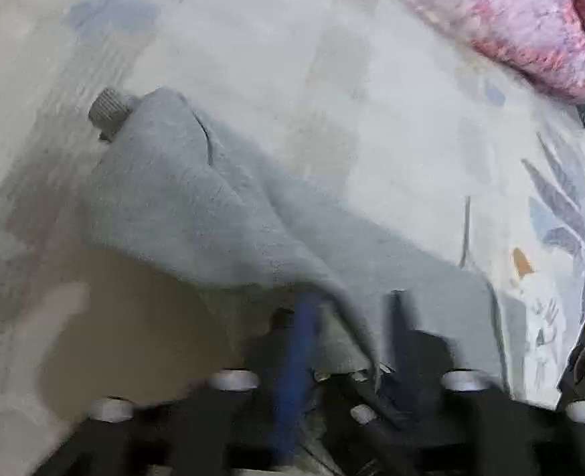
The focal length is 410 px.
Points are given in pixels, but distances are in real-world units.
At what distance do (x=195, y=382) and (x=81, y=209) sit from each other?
13.7 cm

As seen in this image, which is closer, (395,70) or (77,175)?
(77,175)

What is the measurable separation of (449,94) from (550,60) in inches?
12.93

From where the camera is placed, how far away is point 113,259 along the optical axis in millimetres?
256

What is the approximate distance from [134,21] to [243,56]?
110mm

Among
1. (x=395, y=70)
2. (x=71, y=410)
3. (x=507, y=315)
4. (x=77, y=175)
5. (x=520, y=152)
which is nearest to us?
(x=71, y=410)

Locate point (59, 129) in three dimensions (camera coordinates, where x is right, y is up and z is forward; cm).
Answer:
(-17.4, 7.3, 25.8)

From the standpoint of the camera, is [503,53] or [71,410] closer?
[71,410]

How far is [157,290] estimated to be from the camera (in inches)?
10.39

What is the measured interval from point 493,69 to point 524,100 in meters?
0.092

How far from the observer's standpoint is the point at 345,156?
14.88 inches

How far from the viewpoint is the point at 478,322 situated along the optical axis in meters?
0.367

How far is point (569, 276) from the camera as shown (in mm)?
525

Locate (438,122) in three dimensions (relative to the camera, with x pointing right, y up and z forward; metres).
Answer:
(0.181, 0.144, 0.473)

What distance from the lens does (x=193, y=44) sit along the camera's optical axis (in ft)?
1.095

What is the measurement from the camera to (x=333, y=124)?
1.260 feet

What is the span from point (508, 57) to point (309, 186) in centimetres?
54.7

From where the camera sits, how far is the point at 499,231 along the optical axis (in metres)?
0.461

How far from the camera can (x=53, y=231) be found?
240 mm

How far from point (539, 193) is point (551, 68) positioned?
0.990 ft

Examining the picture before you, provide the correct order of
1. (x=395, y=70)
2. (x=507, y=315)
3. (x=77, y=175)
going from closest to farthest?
(x=77, y=175) → (x=507, y=315) → (x=395, y=70)

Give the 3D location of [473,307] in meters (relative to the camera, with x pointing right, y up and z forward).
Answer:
(0.175, -0.072, 0.370)

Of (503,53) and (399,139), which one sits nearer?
(399,139)
